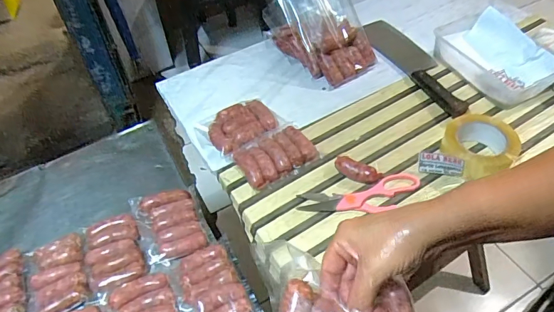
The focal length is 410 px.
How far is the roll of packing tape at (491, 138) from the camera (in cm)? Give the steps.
Edges: (440, 148), (521, 147)
True size ≈ 13.6 cm
Apparent size = √((521 - 440)² + (148 - 147)²) = 81 px
Depth = focal length · true size / apparent size = 410 · 13.6 / 81 = 68.8 cm
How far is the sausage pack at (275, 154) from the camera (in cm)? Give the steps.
Edges: (242, 172), (306, 137)
True size ≈ 12.9 cm
Apparent size = √((306 - 242)² + (172 - 137)²) = 73 px
Depth = focal length · true size / apparent size = 410 · 12.9 / 73 = 72.5 cm
